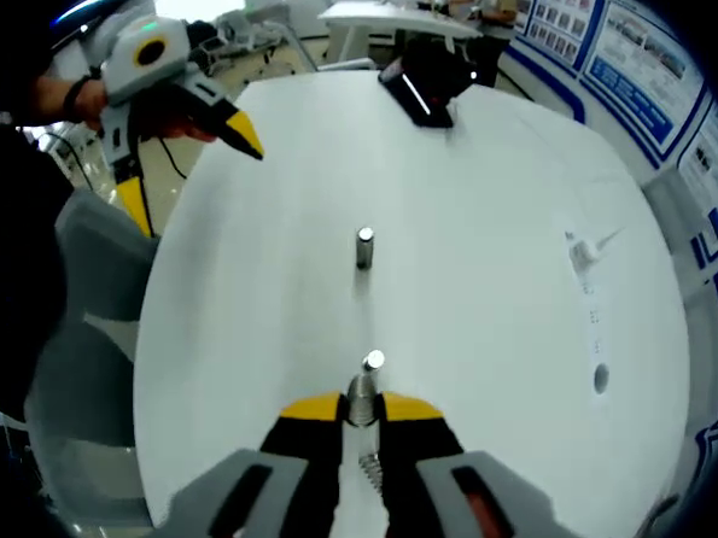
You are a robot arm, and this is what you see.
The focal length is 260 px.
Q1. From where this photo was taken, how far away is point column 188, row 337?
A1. roughly 221 millimeters

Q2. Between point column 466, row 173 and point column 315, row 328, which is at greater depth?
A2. point column 466, row 173

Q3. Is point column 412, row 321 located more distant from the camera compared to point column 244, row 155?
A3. no

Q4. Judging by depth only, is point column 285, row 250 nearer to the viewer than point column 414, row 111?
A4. yes

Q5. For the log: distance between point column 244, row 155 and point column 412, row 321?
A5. roughly 339 millimeters

